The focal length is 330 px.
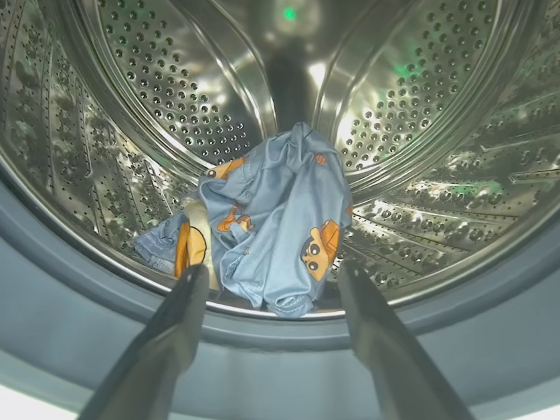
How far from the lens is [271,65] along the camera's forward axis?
1.203 feet

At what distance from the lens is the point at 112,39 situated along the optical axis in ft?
1.00

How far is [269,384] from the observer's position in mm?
184

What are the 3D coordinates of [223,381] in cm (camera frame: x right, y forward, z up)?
(-3.2, 18.0, -9.6)

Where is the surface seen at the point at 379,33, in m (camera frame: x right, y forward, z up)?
(0.106, 0.345, 0.188)

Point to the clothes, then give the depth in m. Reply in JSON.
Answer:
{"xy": [273, 209], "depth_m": 0.232}

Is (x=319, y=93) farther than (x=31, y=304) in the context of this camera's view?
Yes

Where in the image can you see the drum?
[457,147]

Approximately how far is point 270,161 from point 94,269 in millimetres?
132

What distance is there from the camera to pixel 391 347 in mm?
69

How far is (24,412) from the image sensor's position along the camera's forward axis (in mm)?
134

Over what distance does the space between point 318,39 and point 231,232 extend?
24.4cm

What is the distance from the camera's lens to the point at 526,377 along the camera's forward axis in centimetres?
14.4

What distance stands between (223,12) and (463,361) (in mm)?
357

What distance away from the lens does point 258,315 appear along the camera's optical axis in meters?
0.22

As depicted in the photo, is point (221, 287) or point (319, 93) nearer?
point (221, 287)

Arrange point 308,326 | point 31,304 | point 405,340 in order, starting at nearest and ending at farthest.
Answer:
point 405,340
point 31,304
point 308,326

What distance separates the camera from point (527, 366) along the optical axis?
146 mm

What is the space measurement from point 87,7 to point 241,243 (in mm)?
253
